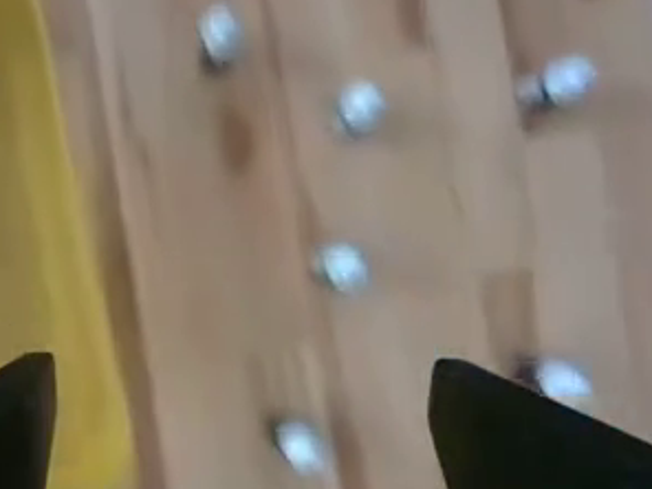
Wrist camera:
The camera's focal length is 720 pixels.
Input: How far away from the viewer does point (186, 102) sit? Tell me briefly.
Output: Point (186, 102) appears at a camera distance of 36.4 cm.
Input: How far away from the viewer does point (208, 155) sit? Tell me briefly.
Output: Point (208, 155) appears at a camera distance of 36.6 cm.
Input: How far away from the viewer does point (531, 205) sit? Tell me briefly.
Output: Point (531, 205) appears at a camera distance of 41.5 cm.
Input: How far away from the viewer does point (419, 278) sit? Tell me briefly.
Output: Point (419, 278) appears at a camera distance of 39.4 cm.
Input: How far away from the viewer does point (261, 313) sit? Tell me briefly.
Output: Point (261, 313) appears at a camera distance of 36.9 cm.
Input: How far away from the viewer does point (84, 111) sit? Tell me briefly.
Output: Point (84, 111) appears at a camera distance of 34.9 cm.
